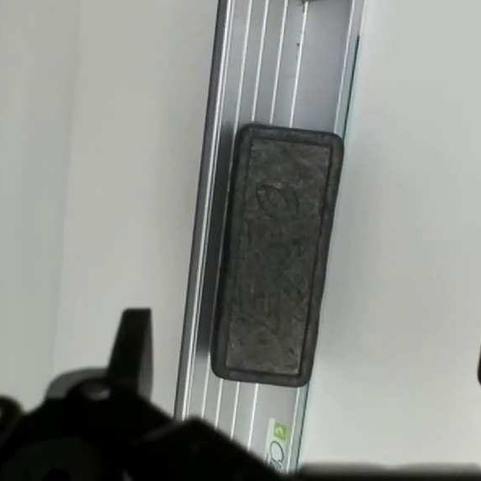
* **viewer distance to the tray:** 33.5 cm
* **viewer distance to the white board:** 31.4 cm
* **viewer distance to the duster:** 31.5 cm
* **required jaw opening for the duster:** 5.5 cm
